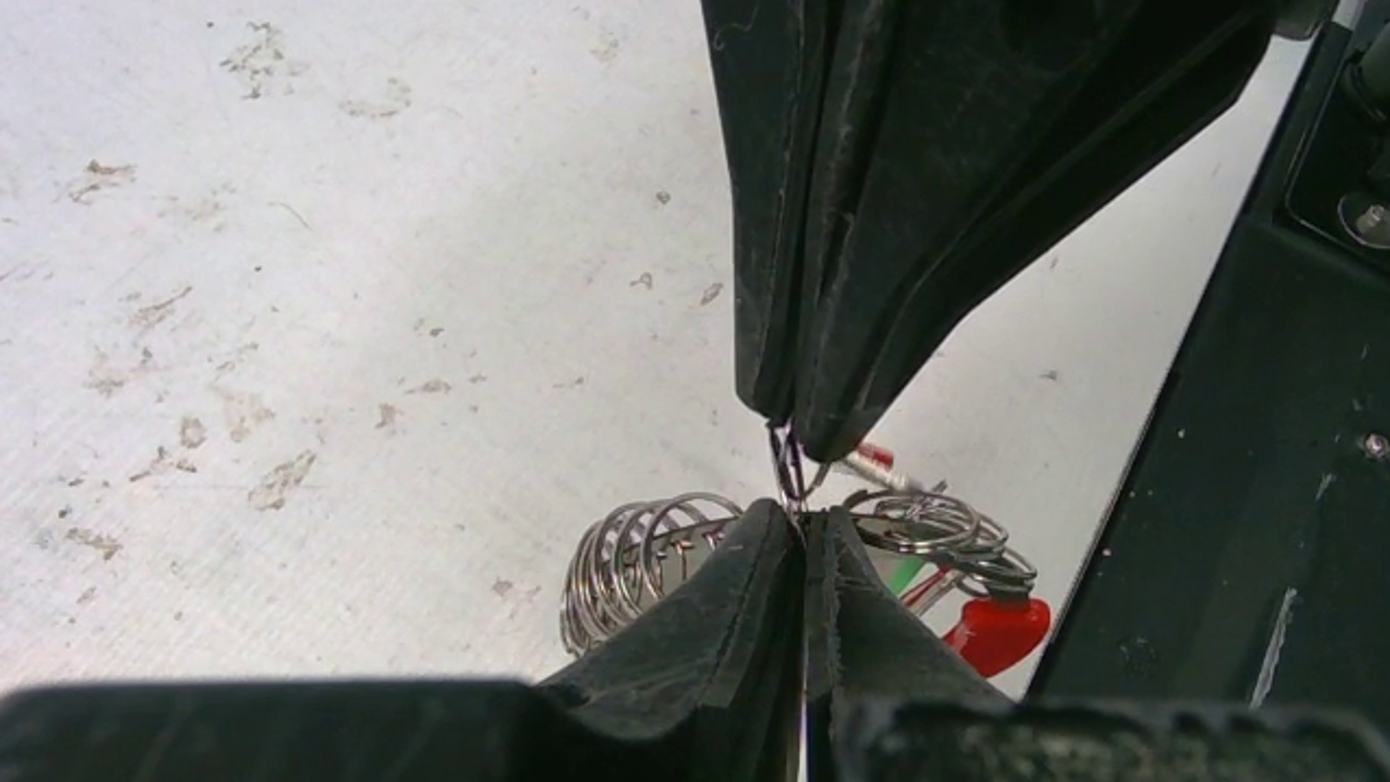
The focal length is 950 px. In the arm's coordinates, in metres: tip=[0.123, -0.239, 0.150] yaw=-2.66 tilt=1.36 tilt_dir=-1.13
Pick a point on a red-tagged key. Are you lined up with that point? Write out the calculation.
Red-tagged key: pixel (998, 632)
Spot straight below the gripper: (803, 521)
Gap right in the image ≈ 0.046 m
Gap up in the image ≈ -0.006 m
Image right, in the arm's axes = (cos(yaw), sin(yaw)) = (cos(-2.66), sin(-2.66)) = (-0.886, -0.463)
Image up, in the arm's axes = (-sin(yaw), cos(yaw)) = (0.463, -0.886)
Move = gap right × image right + gap up × image up = 0.046 × (-0.886, -0.463) + (-0.006) × (0.463, -0.886) = (-0.044, -0.016) m
Target = tip + move = (0.123, -0.239) + (-0.044, -0.016) = (0.079, -0.255) m
Distance to move = √((-0.044)² + (-0.016)²) = 0.047 m
Lined up (within 0.02 m)? 0.047 ≥ 0.02, so no
